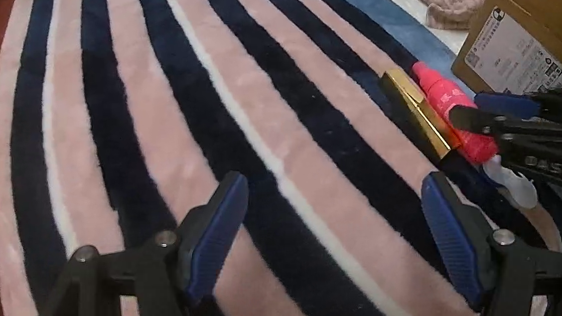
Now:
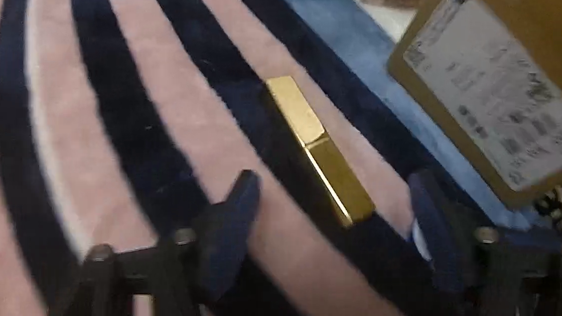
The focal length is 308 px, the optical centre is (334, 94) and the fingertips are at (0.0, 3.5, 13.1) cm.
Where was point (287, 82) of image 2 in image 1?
[396, 73]
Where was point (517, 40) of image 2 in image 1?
[536, 40]
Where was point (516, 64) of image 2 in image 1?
[537, 54]
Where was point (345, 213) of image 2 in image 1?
[444, 146]
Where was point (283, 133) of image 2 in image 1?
[398, 104]
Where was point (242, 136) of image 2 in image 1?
[374, 104]
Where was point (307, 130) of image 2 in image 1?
[415, 99]
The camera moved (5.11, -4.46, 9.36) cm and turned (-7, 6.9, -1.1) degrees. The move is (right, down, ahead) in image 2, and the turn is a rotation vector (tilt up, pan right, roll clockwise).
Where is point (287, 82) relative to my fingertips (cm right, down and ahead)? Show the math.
Same point in image 1: (396, 73)
Lens distortion: small
Without the rotation = (396, 73) rotated by (7, -6.9, 1.1) degrees = (360, 36)
Parallax in x = 360 − 287 = 73 px
Pixels from centre = 360 − 334 = 26 px
Depth = (focal length × move right − pixels from centre × move ahead) / parallax = (308 × 5.11 − 26 × 9.36) / 73 = (1573.88 − 243.36) / 73 = 1330.52 / 73 = 18.2 cm
Right of the camera = (x − centre x) × depth / focal length = (287 − 334) × 18.2 / 308 = -2.8 cm
Down from the camera = (y − centre y) × depth / focal length = (82 − 94) × 18.2 / 308 = -0.7 cm
Offset = (right, down, depth) − fingertips = (-2.8, -0.7, 18.2) − (0.0, 3.5, 13.1) = (-2.8, -4.2, 5.1) cm
Would the fingertips close on that exact spot? no
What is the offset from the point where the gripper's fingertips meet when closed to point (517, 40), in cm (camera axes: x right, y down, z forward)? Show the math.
Same point in image 1: (536, 40)
Lens distortion: too large to triangulate
Estimated depth ≈ 14.6 cm
Right of the camera ≈ 10.1 cm
Down from the camera ≈ -3.0 cm
Offset = (right, down, depth) − fingertips = (10.1, -3.0, 14.6) − (0.0, 3.5, 13.1) = (10.1, -6.5, 1.5) cm
Would the fingertips close on that exact spot? no
